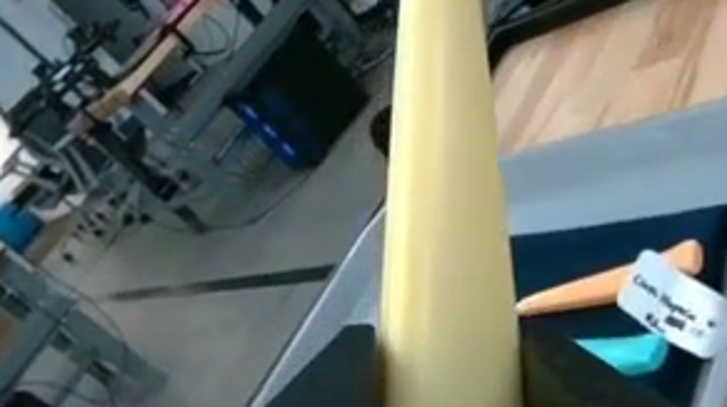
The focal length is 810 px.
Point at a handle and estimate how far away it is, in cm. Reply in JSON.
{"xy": [445, 240], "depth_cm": 9.8}
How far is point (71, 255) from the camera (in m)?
4.81
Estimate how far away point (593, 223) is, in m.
0.49
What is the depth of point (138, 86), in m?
3.65
